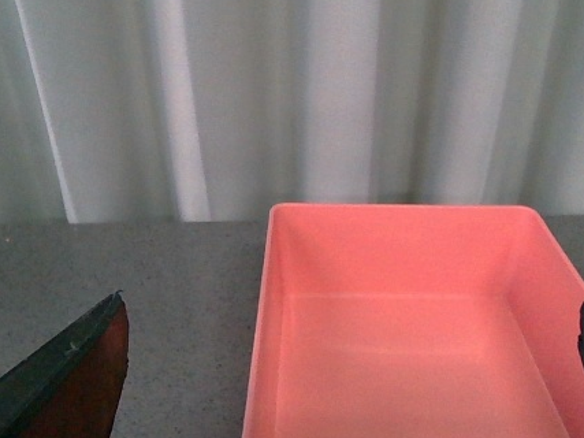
Input: How far sideways, vertically and forward or back is the salmon-pink rectangular plastic bin at (417,381) from the tool tip, in mm? No need to be exact.
Output: 90 millimeters right, 292 millimeters down, 233 millimeters forward
